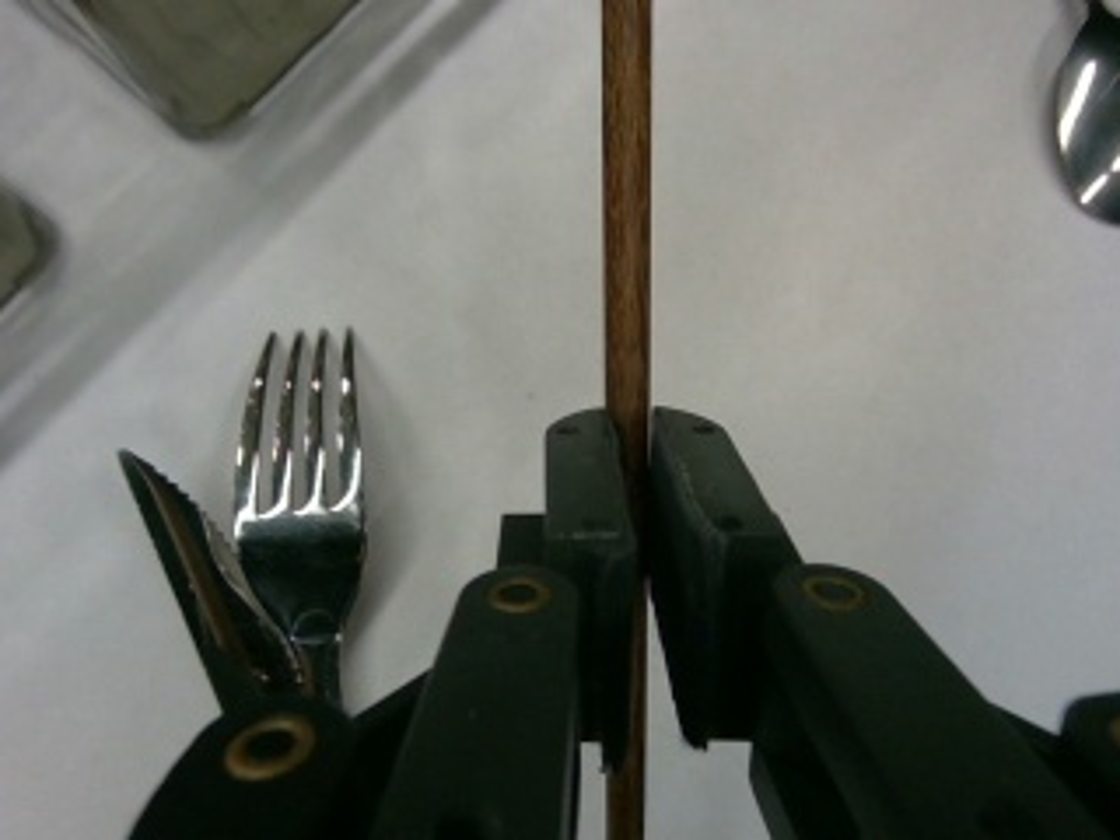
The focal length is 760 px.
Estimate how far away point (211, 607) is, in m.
0.14
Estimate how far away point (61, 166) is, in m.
0.17
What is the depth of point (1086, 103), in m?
0.19
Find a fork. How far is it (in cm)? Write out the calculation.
Pixel: (295, 519)
Endpoints: (236, 518), (362, 518)
Apparent span = 362 - 236 = 126 px
Physical span: about 2.4 cm
Depth = focal length * physical span / apparent span = 760 * 2.4 / 126 = 14.5 cm
